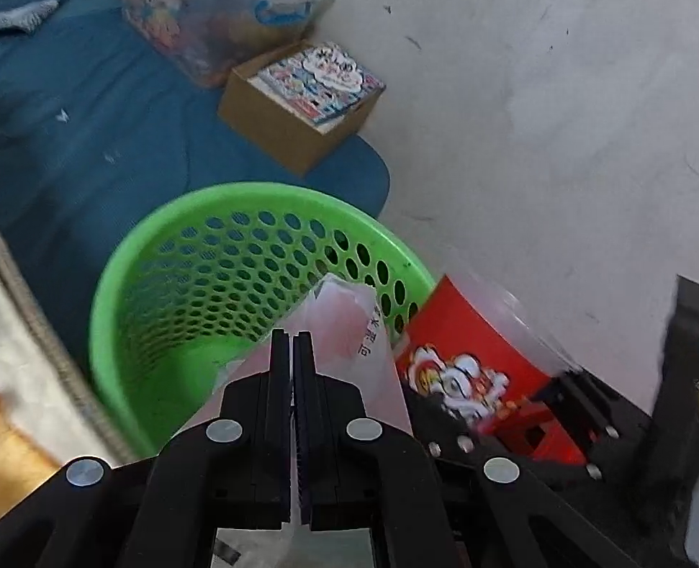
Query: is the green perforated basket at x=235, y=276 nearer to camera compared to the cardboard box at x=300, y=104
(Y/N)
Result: Y
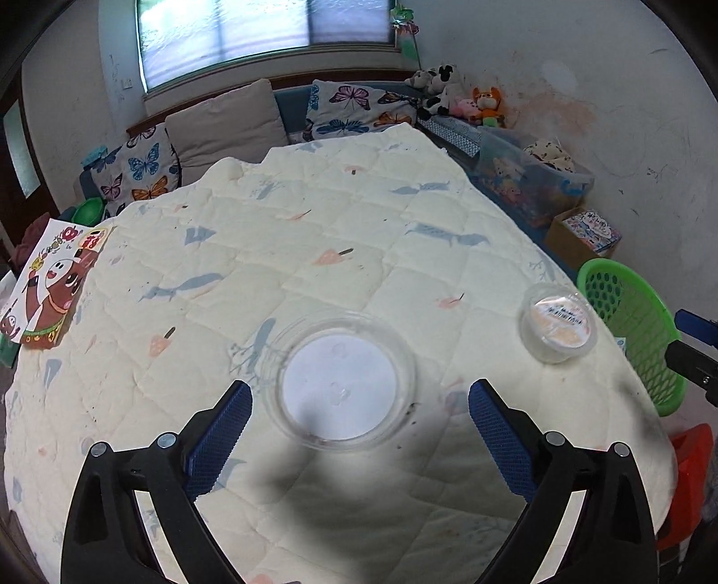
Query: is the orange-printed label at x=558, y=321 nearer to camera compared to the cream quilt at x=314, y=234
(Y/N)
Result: Y
